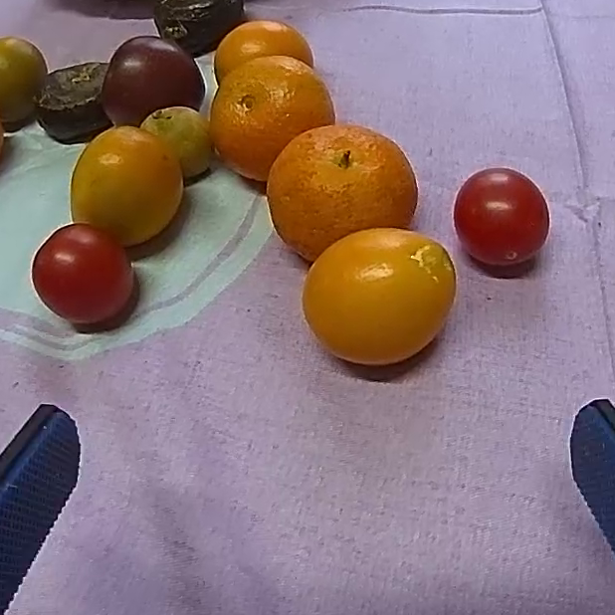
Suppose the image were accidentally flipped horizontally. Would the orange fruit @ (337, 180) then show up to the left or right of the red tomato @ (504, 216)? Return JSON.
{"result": "right"}
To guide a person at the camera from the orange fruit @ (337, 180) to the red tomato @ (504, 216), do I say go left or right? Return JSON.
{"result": "right"}
